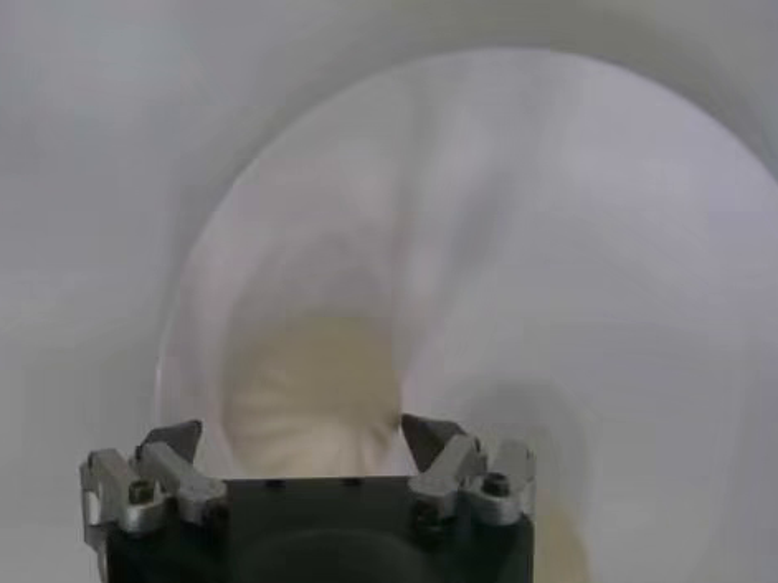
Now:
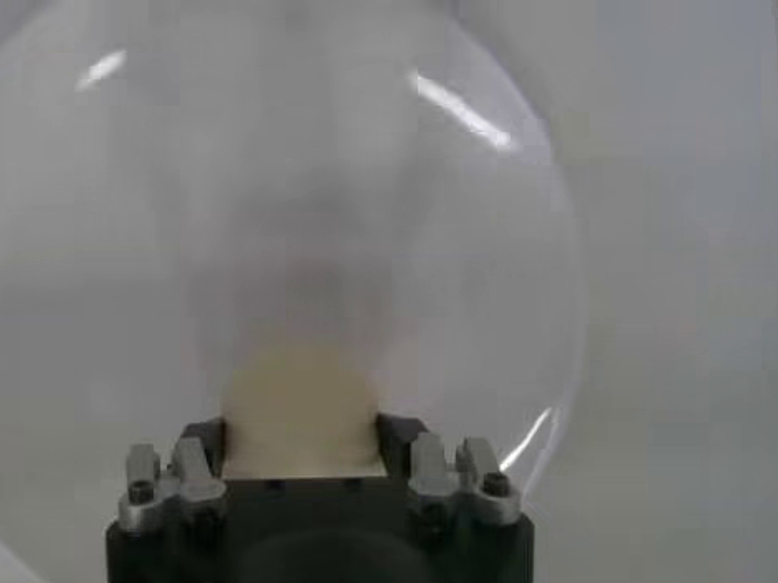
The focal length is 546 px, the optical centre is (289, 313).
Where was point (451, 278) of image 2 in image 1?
[684, 421]
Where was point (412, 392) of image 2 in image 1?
[617, 526]
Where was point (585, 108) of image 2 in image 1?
out of view
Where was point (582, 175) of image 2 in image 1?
out of view
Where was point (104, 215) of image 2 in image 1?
[359, 291]
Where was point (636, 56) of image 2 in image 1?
out of view
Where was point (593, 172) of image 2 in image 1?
out of view
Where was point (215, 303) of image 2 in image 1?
[446, 398]
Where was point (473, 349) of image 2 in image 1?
[688, 497]
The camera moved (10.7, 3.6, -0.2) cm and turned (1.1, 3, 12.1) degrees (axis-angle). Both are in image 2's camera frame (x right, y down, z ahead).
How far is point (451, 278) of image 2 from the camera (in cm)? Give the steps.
Same point in image 1: (684, 421)
Lens distortion: small
Without the rotation = (684, 421) rotated by (-1.1, -3, -12.1) degrees = (657, 348)
Shift in x = 657 − 451 = 206 px
Pixels from centre = 657 − 289 = 368 px
Depth = (focal length × move right − pixels from centre × move ahead) ÷ shift = (546 × 10.7 − 368 × (-0.2)) ÷ 206 = (5842.2 − (-73.6)) ÷ 206 = 5915.8 ÷ 206 = 28.7 cm
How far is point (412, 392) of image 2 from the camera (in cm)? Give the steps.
Same point in image 1: (617, 526)
Lens distortion: small
Without the rotation = (617, 526) rotated by (-1.1, -3, -12.1) degrees = (618, 462)
Shift in x = 618 − 412 = 206 px
Pixels from centre = 618 − 289 = 329 px
Depth = (focal length × move right − pixels from centre × move ahead) ÷ shift = (546 × 10.7 − 329 × (-0.2)) ÷ 206 = (5842.2 − (-65.8)) ÷ 206 = 5908 ÷ 206 = 28.7 cm
